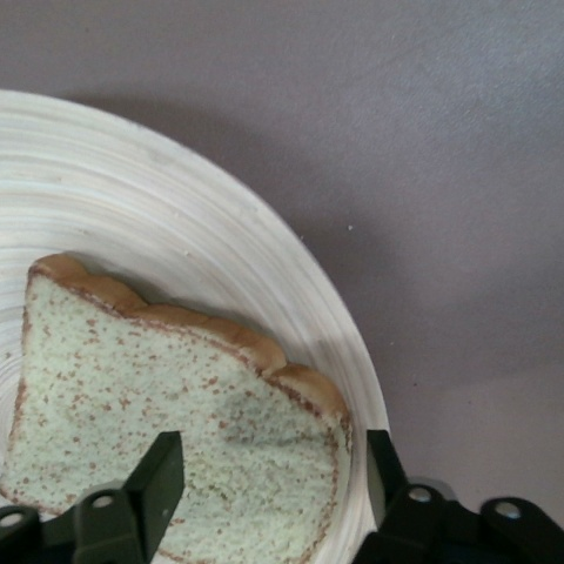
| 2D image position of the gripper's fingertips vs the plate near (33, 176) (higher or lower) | lower |
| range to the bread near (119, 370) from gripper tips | 64 mm |
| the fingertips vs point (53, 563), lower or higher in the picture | higher |
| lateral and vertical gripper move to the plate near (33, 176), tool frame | left by 86 mm, up by 98 mm |
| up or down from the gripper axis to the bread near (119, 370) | up |
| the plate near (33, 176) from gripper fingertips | 130 mm |
